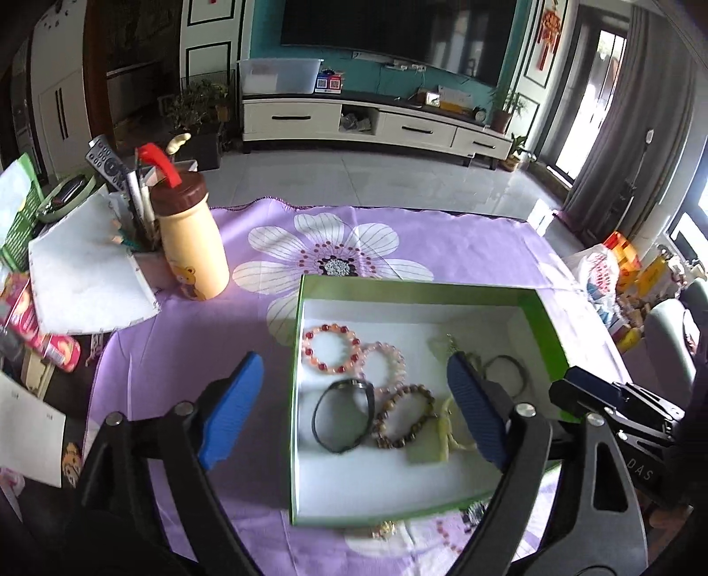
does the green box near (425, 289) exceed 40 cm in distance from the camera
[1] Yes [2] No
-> 2
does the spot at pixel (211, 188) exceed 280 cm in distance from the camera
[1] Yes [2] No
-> 2
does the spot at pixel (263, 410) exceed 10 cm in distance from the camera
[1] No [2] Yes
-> 2
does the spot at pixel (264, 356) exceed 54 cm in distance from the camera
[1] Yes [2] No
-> 2
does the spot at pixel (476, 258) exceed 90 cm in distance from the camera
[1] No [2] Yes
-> 1
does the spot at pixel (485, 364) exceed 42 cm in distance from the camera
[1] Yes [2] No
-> 2
